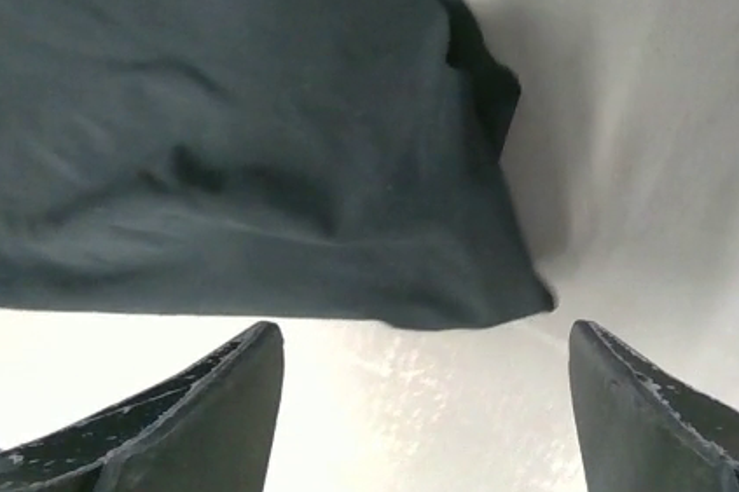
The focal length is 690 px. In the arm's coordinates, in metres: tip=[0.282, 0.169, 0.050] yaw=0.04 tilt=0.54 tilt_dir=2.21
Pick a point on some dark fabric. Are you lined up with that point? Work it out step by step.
Dark fabric: pixel (187, 84)
Going straight down, the gripper lands at: (472, 262)
Gap right in the picture ≈ -0.081 m
Gap up in the picture ≈ 0.040 m
Picture right, in the arm's axes = (cos(yaw), sin(yaw)) = (cos(0.04), sin(0.04)) = (0.999, 0.040)
Picture up, in the arm's axes = (-sin(yaw), cos(yaw)) = (-0.040, 0.999)
Move = gap right × picture right + gap up × picture up = -0.081 × (0.999, 0.040) + 0.040 × (-0.040, 0.999) = (-0.083, 0.037) m
Goal = tip + move = (0.282, 0.169) + (-0.083, 0.037) = (0.199, 0.206) m
Distance to move = √((-0.083)² + 0.037²) = 0.091 m
Lined up (within 0.02 m)? 0.091 ≥ 0.02, so no
